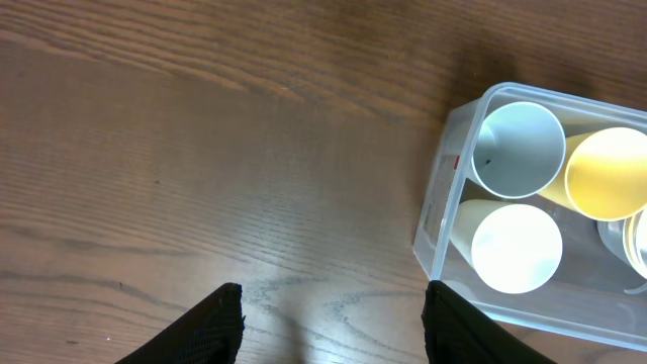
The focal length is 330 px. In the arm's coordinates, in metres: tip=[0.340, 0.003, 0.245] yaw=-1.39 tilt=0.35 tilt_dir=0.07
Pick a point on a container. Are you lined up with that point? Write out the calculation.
Container: pixel (580, 306)
Going straight down, the gripper lands at: (315, 189)
Offset right in the picture: about 0.306 m
Offset up in the picture: about -0.137 m
Picture right, in the arm's axes = (cos(yaw), sin(yaw)) = (cos(-1.39), sin(-1.39)) = (0.180, -0.984)
Picture up, in the arm's axes = (-sin(yaw), cos(yaw)) = (0.984, 0.180)
Move = offset right * picture right + offset up * picture up = 0.306 * (0.180, -0.984) + (-0.137) * (0.984, 0.180) = (-0.080, -0.326) m
New position = tip + move = (0.340, 0.003) + (-0.080, -0.326) = (0.260, -0.323) m
Distance to move = sqrt((-0.080)^2 + (-0.326)^2) = 0.336 m
Lined up (within 0.02 m)? 0.336 >= 0.02, so no
